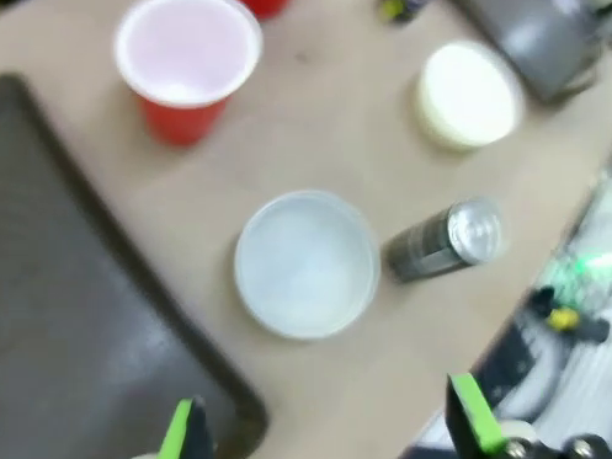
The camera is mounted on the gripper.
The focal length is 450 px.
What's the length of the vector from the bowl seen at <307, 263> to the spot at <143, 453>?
8.0 in
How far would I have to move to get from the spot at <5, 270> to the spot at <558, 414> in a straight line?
31.5 in
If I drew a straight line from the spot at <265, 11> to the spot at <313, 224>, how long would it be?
8.7 in
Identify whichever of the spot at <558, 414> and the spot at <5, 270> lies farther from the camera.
the spot at <558, 414>
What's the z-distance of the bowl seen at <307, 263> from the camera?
14.4 in
